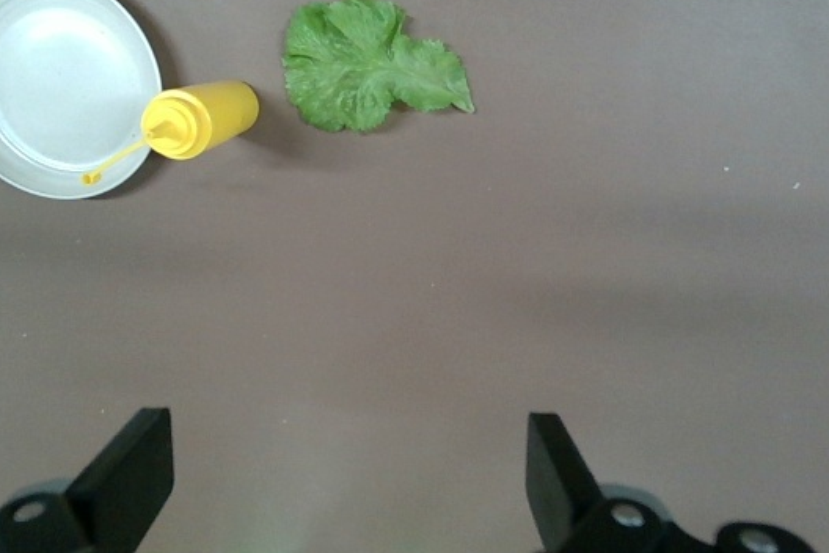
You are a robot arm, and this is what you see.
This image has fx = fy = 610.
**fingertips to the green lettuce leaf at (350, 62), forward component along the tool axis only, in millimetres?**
Approx. 372 millimetres

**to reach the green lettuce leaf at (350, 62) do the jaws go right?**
No

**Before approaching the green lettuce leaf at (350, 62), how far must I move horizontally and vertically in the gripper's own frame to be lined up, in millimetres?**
Left: 23 millimetres, up: 140 millimetres

